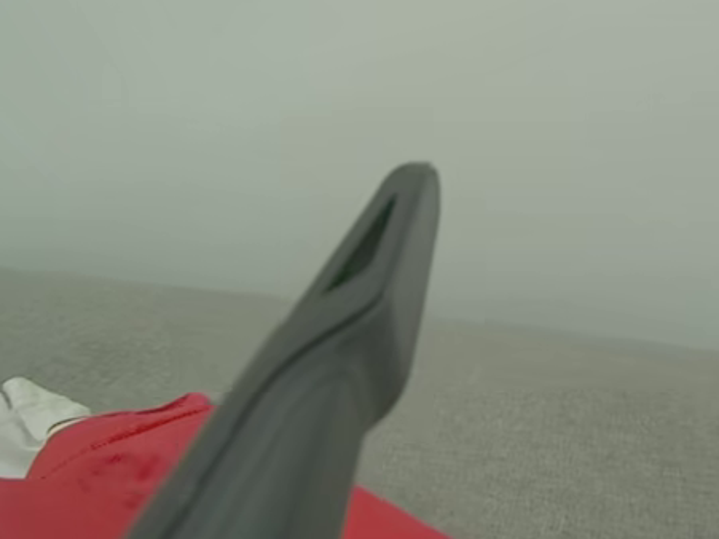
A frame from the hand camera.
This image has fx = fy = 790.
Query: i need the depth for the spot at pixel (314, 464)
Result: roughly 81 mm
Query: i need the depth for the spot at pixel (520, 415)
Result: roughly 414 mm
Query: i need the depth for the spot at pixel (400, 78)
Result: roughly 653 mm
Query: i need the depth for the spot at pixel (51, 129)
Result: roughly 825 mm
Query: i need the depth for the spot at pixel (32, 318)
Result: roughly 573 mm
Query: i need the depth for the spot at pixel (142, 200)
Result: roughly 812 mm
